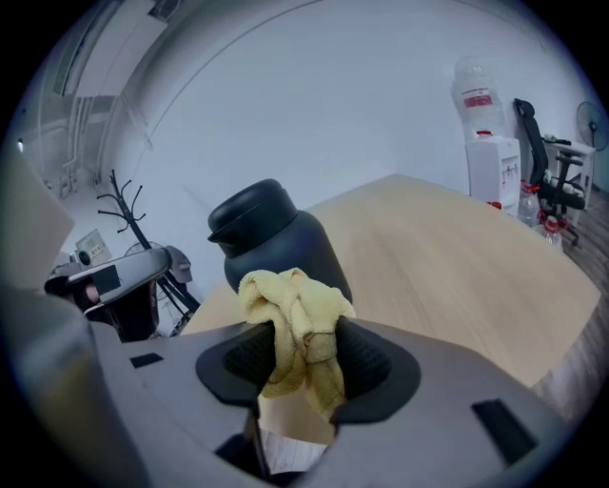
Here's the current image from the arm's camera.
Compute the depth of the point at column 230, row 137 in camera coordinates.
83.4 centimetres or so.

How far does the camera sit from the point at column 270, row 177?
I'd say 94.7 centimetres.

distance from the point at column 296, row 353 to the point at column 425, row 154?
Roughly 120.1 centimetres.

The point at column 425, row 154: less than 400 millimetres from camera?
No

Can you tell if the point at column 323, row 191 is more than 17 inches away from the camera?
Yes

